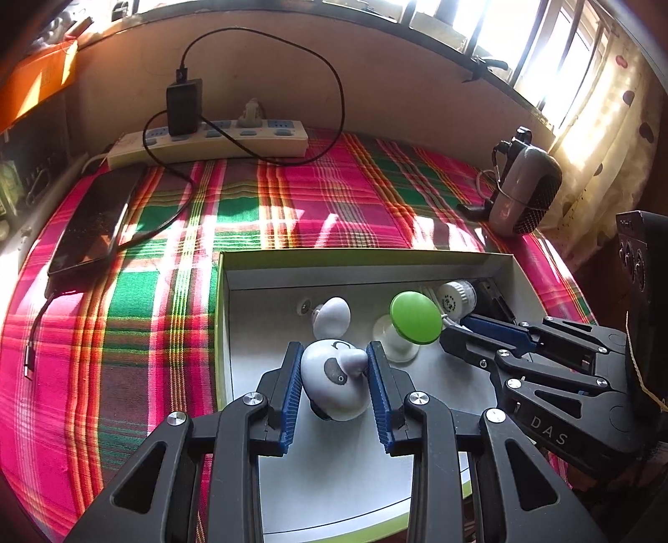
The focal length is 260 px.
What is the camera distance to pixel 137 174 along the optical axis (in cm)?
19.2

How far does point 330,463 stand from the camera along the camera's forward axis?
10.6cm

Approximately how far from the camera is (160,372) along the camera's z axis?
0.113 metres

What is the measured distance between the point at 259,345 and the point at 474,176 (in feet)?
1.599

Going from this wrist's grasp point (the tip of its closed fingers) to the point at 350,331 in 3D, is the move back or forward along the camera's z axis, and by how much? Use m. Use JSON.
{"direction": "forward", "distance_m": 0.024}

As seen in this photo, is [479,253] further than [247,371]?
Yes

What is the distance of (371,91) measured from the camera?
326 millimetres

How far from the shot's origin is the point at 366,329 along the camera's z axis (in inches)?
6.24

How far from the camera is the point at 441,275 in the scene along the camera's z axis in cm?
19.4

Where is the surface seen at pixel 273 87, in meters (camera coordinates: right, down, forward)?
(-0.089, -0.288, 0.291)

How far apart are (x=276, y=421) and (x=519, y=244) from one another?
381mm

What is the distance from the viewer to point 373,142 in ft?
1.224

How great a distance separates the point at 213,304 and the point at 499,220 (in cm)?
32.3

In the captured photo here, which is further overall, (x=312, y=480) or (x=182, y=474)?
(x=312, y=480)

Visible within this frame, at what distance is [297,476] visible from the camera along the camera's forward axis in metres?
0.099

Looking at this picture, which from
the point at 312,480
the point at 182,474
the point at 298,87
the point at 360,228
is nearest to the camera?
the point at 182,474

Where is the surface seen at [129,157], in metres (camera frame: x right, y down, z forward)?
(-0.235, -0.146, 0.198)

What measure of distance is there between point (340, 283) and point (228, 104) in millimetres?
334

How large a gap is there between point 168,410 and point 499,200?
373 millimetres

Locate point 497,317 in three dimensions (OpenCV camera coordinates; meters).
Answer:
(0.126, 0.026, 0.167)

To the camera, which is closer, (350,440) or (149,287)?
(350,440)

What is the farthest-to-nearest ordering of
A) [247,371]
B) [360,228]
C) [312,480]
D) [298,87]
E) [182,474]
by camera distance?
[298,87]
[360,228]
[247,371]
[312,480]
[182,474]

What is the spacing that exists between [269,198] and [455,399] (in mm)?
214

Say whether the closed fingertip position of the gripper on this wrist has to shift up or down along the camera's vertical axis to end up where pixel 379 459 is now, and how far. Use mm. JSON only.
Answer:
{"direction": "down", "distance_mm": 58}

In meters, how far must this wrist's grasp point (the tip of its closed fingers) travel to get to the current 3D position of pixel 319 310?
0.022

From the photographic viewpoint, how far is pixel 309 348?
0.371ft

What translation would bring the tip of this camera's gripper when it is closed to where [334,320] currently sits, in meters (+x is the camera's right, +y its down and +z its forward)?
(0.001, -0.016, 0.002)
